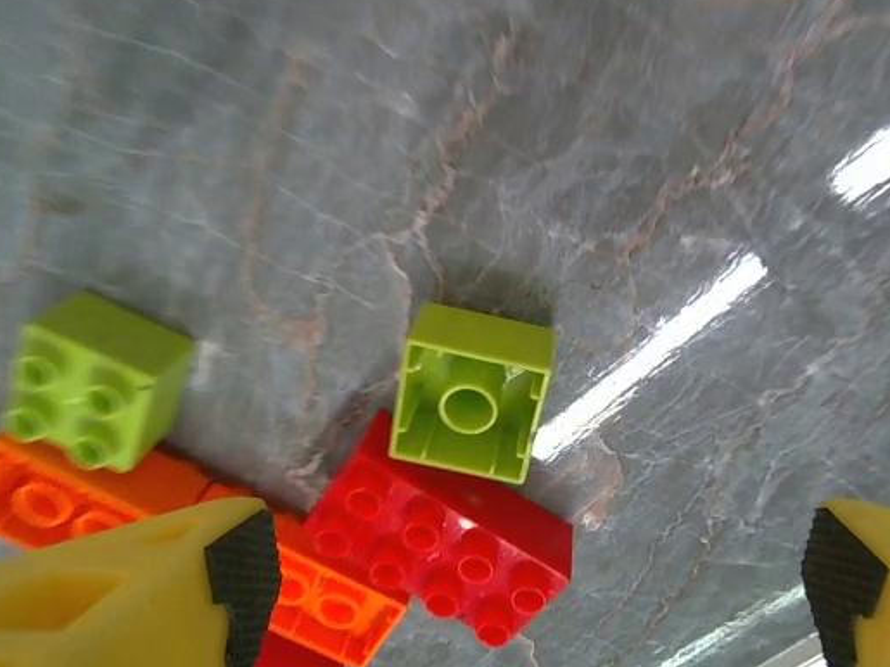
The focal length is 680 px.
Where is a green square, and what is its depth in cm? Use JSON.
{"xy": [99, 382], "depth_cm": 15.7}
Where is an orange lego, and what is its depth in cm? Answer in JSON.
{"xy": [37, 500], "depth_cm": 17.1}
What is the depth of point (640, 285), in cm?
15.8
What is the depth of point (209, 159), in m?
0.154
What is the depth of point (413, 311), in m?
0.165
